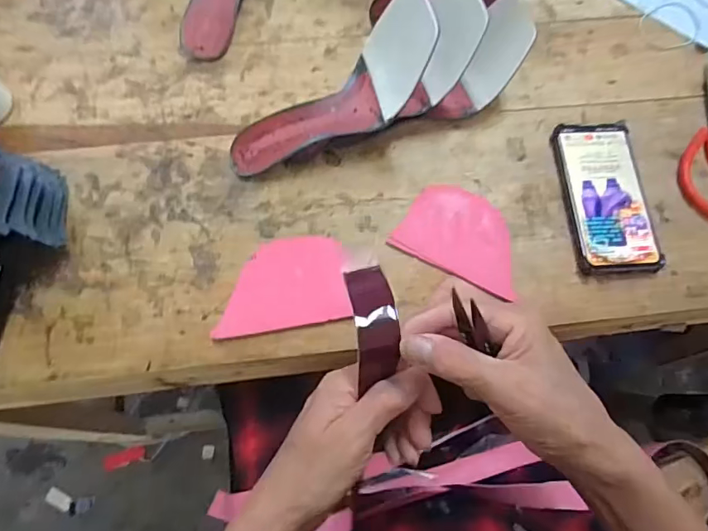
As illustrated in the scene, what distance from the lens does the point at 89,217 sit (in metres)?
0.49

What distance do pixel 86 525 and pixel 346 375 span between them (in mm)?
994

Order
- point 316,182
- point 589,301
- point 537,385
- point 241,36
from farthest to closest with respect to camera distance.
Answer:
point 241,36, point 316,182, point 589,301, point 537,385

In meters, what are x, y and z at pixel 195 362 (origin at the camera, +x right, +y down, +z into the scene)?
(-0.136, 0.084, 0.435)

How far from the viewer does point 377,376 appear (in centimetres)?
28.7

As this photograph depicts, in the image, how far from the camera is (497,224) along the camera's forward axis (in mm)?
473

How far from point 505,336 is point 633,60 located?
468 millimetres

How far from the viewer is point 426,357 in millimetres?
268

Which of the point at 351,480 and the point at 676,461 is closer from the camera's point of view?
the point at 351,480

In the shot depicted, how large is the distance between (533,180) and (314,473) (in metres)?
0.37

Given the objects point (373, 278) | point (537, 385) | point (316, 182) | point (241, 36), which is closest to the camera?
point (537, 385)

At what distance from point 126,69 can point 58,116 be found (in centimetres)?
8.7

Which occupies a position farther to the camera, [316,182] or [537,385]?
[316,182]

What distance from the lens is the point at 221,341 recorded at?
17.24 inches

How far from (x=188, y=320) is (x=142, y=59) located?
0.31 meters

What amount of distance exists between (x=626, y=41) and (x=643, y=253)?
0.29 meters

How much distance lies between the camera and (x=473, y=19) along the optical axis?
0.45 meters

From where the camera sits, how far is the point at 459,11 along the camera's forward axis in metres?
0.45

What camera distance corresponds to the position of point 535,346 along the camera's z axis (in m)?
0.27

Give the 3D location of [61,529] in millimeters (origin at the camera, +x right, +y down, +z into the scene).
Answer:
(-574, 522, 1004)

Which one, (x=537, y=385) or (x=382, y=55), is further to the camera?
(x=382, y=55)

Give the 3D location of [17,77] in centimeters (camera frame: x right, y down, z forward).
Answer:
(-35.9, -20.2, 55.1)

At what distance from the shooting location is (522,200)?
489mm
